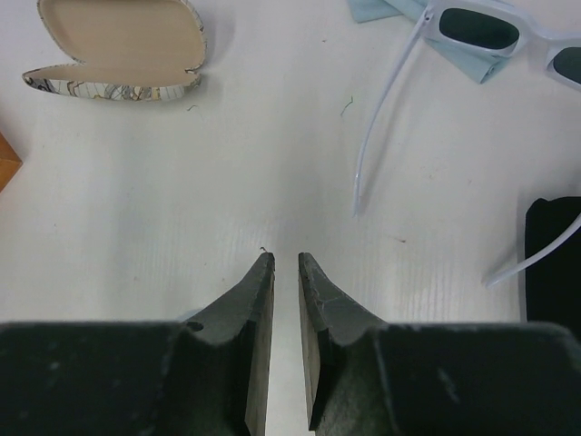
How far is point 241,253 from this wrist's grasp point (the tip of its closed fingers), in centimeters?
14.5

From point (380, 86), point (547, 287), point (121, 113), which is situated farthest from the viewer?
point (121, 113)

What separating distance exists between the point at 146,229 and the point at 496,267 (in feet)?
0.92

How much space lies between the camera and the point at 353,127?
0.27 m

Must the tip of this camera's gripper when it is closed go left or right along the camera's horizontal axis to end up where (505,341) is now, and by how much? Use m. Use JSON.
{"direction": "right", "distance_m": 0.022}

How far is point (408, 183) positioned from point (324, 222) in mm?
68

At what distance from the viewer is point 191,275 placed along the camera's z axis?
11.77 inches

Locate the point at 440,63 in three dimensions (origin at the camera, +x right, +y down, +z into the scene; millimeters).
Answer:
(111, -115, 259)

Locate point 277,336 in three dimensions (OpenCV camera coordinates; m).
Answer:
(-0.010, 0.092, 0.276)

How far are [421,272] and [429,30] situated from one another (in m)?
0.17

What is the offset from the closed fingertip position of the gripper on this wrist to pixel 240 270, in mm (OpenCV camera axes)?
(-39, 25, 139)

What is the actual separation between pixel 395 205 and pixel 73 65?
325 mm

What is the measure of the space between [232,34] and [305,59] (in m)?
0.07

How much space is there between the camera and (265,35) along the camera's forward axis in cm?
29.7

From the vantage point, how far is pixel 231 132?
29.9cm

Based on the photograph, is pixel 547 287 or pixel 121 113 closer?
pixel 547 287

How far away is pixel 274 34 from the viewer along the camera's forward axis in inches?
11.62

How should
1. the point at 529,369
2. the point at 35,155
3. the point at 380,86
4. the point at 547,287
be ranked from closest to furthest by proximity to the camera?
1. the point at 529,369
2. the point at 547,287
3. the point at 380,86
4. the point at 35,155

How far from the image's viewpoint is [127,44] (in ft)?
1.04

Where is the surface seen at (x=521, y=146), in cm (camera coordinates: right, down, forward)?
(15.9, -5.0, 24.1)

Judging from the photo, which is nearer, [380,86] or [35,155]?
[380,86]

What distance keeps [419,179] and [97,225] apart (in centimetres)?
28.5

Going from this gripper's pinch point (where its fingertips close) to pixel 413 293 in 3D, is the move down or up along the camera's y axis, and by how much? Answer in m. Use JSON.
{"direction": "down", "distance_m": 0.037}

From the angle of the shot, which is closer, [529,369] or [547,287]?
[529,369]

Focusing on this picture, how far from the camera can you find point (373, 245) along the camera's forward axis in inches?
10.32

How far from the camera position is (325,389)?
6.0cm

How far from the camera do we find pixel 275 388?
274mm
